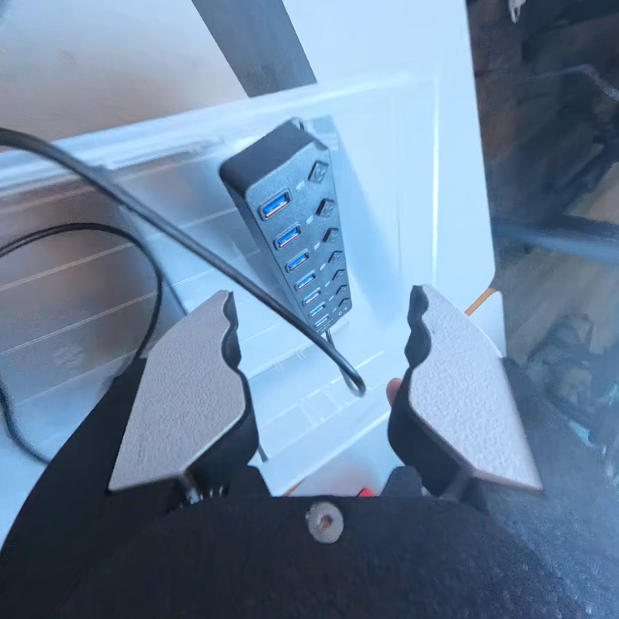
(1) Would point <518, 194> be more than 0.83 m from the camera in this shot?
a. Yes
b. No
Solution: a. Yes
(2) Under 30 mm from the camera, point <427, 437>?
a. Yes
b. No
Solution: b. No
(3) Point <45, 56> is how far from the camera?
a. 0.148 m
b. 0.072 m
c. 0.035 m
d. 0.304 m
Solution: a. 0.148 m
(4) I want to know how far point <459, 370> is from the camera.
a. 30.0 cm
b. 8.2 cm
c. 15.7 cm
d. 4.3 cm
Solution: b. 8.2 cm
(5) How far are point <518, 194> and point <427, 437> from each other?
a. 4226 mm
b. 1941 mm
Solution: b. 1941 mm
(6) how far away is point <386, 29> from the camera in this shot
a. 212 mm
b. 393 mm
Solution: a. 212 mm
